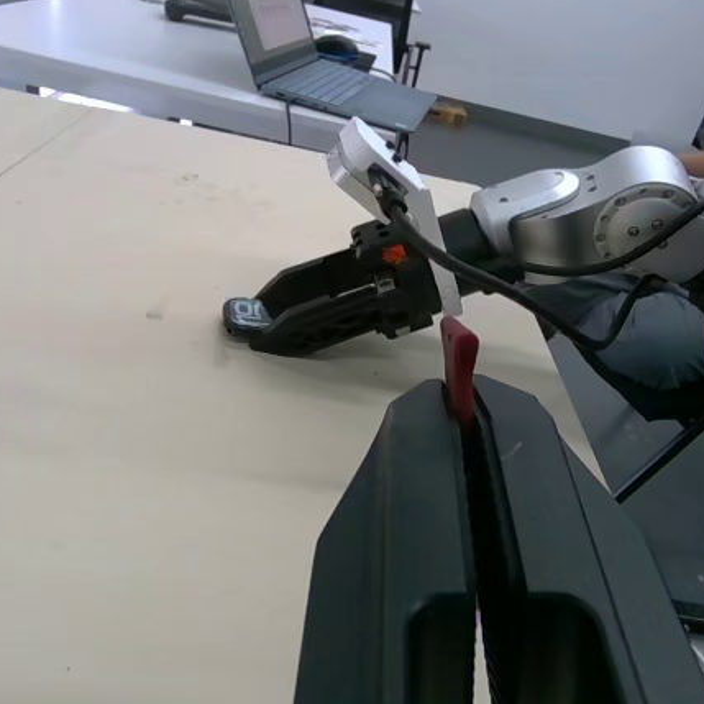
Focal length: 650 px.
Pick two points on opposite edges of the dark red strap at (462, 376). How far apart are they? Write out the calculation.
Physical span ~ 1.4 cm
Edges: (458, 322), (467, 422)
Apparent span = sqrt((467 - 458)**2 + (422 - 322)**2) = 100 px
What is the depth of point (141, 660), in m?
0.204
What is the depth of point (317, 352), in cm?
36.4
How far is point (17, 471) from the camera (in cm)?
25.2
